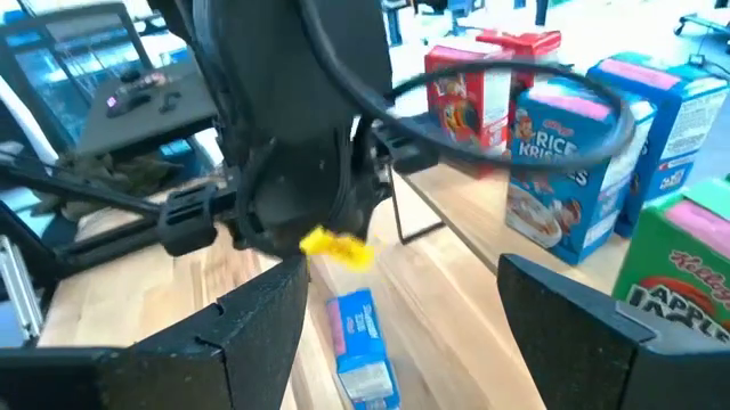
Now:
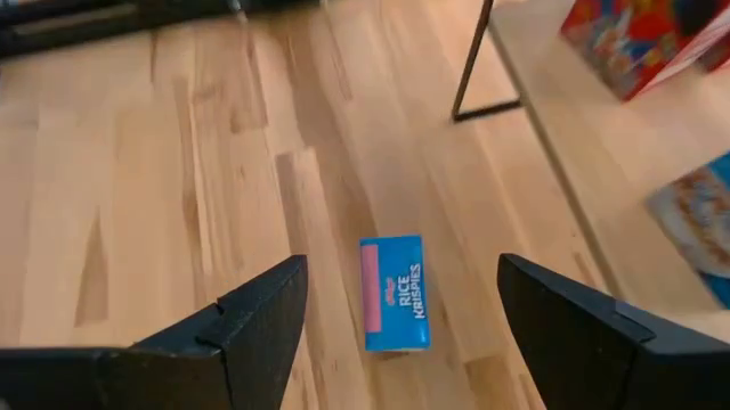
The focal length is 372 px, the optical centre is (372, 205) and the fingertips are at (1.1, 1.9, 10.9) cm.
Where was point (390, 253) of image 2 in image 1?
[348, 303]
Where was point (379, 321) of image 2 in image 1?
[344, 345]
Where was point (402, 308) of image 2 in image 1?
[360, 333]
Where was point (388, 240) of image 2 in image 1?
[346, 296]
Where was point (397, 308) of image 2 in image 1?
[356, 333]
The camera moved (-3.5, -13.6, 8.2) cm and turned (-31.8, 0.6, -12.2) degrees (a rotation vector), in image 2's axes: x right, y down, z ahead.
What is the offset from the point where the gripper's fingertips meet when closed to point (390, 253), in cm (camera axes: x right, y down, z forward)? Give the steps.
Same point in image 1: (348, 303)
Lens distortion: small
Without the rotation = (348, 303) rotated by (31.8, -0.6, 12.2) degrees = (346, 85)
Parallax in y = 85 - 253 = -168 px
Pixels from centre = 85 - 205 = -120 px
Depth = (focal length * move down - pixels from centre * move ahead) / parallax = (372 * (-13.6) - (-120) * 8.2) / (-168) = (-5059.2 - (-984)) / (-168) = -4075.2 / (-168) = 24.3 cm
Right of the camera = (x - centre x) * depth / focal length = (390 - 372) * 24.3 / 372 = 1.2 cm
Down from the camera = (y - centre y) * depth / focal length = (253 - 205) * 24.3 / 372 = 3.1 cm
Offset = (right, down, depth) - fingertips = (1.2, 3.1, 24.3) - (1.1, 1.9, 10.9) = (0.1, 1.2, 13.4) cm
Would the fingertips close on that exact spot? no
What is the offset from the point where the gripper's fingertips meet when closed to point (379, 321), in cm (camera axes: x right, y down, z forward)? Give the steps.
Same point in image 1: (344, 345)
Lens distortion: small
Without the rotation = (344, 345) rotated by (31.8, -0.6, 12.2) degrees = (335, 124)
Parallax in y = 124 - 321 = -197 px
Pixels from centre = 124 - 205 = -81 px
Depth = (focal length * move down - pixels from centre * move ahead) / parallax = (372 * (-13.6) - (-81) * 8.2) / (-197) = (-5059.2 - (-664.2)) / (-197) = -4395 / (-197) = 22.3 cm
Right of the camera = (x - centre x) * depth / focal length = (379 - 372) * 22.3 / 372 = 0.4 cm
Down from the camera = (y - centre y) * depth / focal length = (321 - 205) * 22.3 / 372 = 7.0 cm
Offset = (right, down, depth) - fingertips = (0.4, 7.0, 22.3) - (1.1, 1.9, 10.9) = (-0.7, 5.1, 11.4) cm
Would the fingertips close on that exact spot? no
